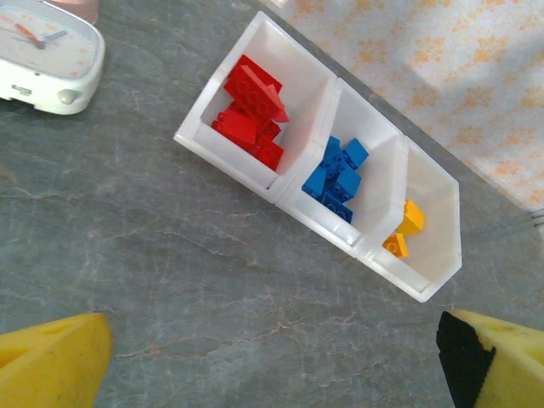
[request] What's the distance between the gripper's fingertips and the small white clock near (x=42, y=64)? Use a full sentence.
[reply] The small white clock near (x=42, y=64) sits 11.4 inches from the gripper's fingertips.
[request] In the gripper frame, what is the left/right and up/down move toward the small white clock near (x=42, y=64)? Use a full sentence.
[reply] Aligning the claw with the small white clock near (x=42, y=64) in the gripper's frame takes 7.3 inches to the left and 2.3 inches up.
